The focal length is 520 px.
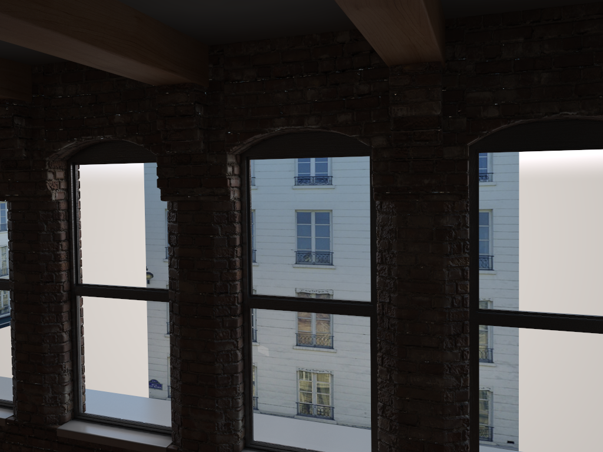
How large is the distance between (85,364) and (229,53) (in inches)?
102

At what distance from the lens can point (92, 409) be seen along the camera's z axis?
4014mm

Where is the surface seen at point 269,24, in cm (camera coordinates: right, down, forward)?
(-18, -99, 292)

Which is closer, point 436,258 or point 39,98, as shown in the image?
point 436,258

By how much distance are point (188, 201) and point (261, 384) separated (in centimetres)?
133

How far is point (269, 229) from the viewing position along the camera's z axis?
3.51 m

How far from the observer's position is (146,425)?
3847mm

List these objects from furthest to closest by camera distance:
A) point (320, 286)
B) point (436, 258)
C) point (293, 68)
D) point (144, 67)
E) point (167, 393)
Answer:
point (167, 393)
point (320, 286)
point (293, 68)
point (436, 258)
point (144, 67)

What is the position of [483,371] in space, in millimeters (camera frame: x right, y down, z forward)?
(1067, 998, 3065)

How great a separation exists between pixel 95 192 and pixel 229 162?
4.19ft

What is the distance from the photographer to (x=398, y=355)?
3051 millimetres

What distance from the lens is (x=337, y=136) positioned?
3290mm

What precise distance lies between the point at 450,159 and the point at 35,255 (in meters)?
3.09

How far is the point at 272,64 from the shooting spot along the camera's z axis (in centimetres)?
321

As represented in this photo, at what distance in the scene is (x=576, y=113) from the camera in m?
2.68

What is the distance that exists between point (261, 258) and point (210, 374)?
2.73 ft

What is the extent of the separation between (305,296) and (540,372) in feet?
4.77

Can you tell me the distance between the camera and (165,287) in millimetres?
3792

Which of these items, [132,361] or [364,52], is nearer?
[364,52]

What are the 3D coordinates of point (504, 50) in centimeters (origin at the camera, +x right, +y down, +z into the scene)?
(108, -80, 277)

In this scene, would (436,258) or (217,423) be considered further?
(217,423)

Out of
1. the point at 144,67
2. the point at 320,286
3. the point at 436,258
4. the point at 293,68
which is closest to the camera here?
the point at 144,67

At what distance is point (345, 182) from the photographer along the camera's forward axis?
10.9ft
